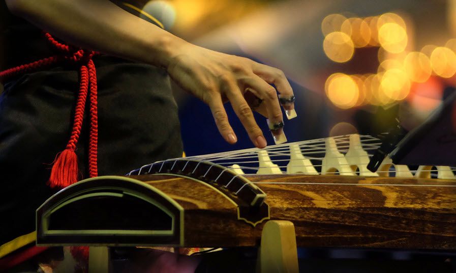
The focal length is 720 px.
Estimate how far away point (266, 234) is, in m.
0.953
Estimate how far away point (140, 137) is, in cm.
138.4
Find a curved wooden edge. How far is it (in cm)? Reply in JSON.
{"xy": [110, 235], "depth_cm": 97.1}
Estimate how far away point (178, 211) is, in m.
0.932
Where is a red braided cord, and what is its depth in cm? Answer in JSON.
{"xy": [93, 121], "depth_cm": 130.4}
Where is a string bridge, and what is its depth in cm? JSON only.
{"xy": [218, 182], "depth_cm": 101.6}
